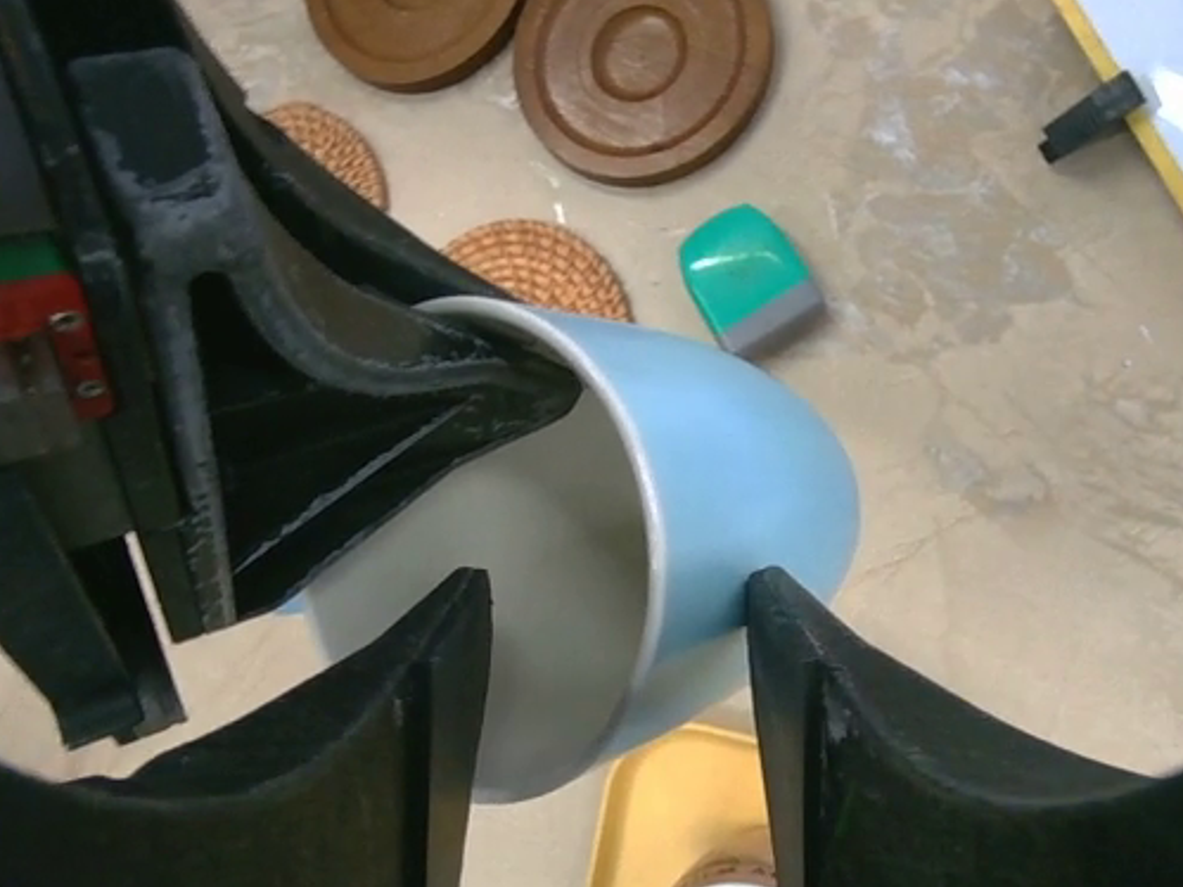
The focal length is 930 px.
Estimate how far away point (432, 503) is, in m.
0.18
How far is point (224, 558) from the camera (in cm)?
12.9
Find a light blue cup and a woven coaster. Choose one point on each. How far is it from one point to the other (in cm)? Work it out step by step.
Light blue cup: at (622, 522), depth ≈ 21.0 cm
Woven coaster: at (539, 262), depth ≈ 39.4 cm
Gap in the image plane ≈ 10.9 cm
Depth gap = 39.4 - 21.0 = 18.4 cm
Straight-line distance = √(gap in the image plane² + depth gap²) = √(10.9² + 18.4²) = 21.4 cm
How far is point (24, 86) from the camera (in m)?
0.08
